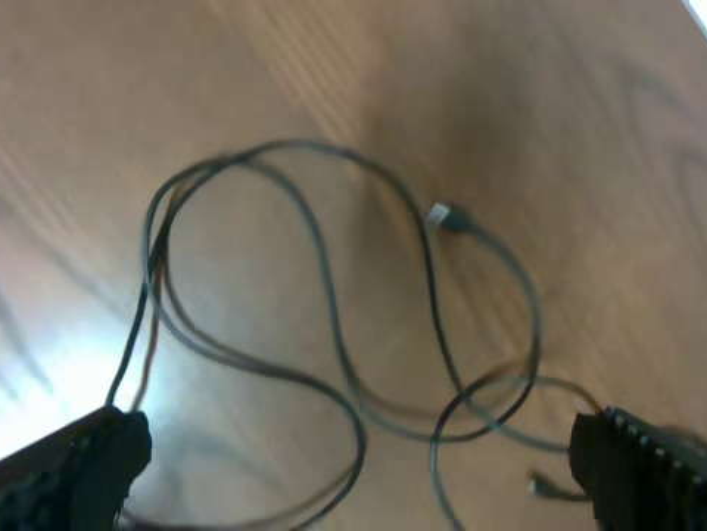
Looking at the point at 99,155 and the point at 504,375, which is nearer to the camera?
the point at 99,155

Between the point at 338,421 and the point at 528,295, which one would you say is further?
the point at 528,295

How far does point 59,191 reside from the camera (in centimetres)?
31.8

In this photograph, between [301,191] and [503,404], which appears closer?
[301,191]

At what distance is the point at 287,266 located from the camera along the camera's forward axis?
345 millimetres

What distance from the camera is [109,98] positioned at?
1.068 ft

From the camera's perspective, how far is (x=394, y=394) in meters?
0.357

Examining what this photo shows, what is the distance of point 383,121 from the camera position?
14.30 inches

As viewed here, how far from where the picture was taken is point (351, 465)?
0.349 m

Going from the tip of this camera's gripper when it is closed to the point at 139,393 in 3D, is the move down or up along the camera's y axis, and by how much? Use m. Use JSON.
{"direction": "down", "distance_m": 0.052}

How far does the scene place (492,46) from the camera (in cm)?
38.5

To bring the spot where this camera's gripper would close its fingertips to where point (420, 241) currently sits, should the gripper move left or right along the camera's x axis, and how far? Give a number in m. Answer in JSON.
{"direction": "right", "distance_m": 0.050}

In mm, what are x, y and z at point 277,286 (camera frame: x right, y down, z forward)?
(-54, 15, 344)

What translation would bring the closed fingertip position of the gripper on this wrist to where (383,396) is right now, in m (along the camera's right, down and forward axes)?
(0.022, 0.063, 0.261)

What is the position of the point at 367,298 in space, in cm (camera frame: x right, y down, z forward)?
(1.1, 2.5, 35.6)

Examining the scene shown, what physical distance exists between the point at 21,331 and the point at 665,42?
56.0 centimetres

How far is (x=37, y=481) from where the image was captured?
69 mm

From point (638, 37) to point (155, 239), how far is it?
436 mm

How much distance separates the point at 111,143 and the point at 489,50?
0.967 ft

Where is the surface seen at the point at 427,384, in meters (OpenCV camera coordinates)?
(0.057, 0.090, 0.363)

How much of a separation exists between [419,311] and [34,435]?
10.71 inches

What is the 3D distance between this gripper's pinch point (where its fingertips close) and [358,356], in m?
0.260

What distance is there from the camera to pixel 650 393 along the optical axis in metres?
0.402

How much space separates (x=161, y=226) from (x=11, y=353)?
0.124m

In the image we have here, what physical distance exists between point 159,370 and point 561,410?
1.018 ft
